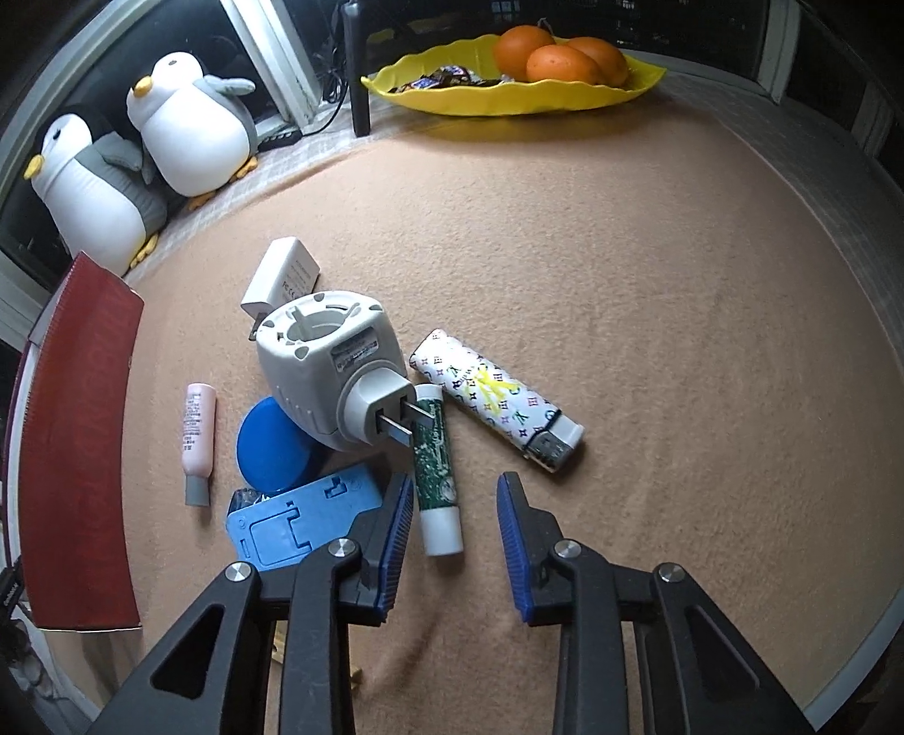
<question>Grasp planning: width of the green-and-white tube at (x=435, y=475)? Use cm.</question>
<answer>1.5 centimetres.</answer>
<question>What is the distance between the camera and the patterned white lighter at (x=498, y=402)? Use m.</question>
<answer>0.145 metres.</answer>
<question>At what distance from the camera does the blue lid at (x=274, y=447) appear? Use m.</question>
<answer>0.152 metres.</answer>
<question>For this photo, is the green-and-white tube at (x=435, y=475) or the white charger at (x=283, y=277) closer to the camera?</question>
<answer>The green-and-white tube.</answer>
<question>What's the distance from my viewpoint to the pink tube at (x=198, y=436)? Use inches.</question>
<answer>6.3 inches.</answer>
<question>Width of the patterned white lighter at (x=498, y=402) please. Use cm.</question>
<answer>2.3 centimetres.</answer>
